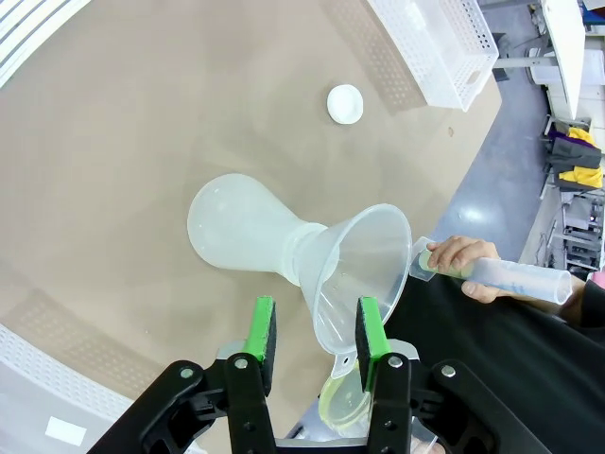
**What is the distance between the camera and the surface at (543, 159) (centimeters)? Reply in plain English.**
Measured from the camera, the surface at (543, 159) is 325.3 centimeters away.

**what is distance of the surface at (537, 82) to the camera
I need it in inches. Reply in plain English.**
In camera coordinates, the surface at (537, 82) has a depth of 101.2 inches.

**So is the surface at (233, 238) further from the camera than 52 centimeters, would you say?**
no

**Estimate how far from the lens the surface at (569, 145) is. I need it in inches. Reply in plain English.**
The surface at (569, 145) appears at a camera distance of 111.5 inches.

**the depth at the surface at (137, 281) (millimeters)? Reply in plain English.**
The camera sees the surface at (137, 281) at a depth of 333 millimeters.

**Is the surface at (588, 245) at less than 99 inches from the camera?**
no

